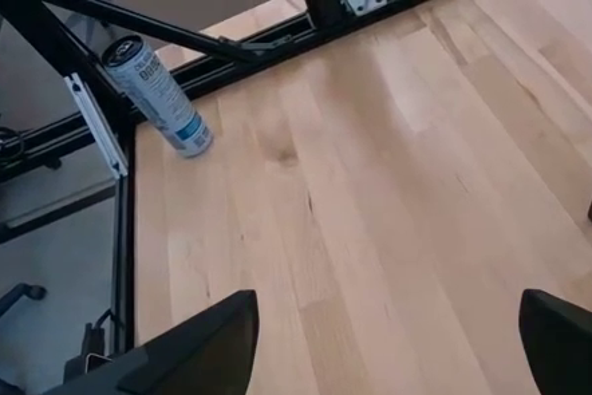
- what depth is the can @ <133, 66> at
- 0.488 m
- Quick check: width of the can @ <133, 66>?
- 0.055 m
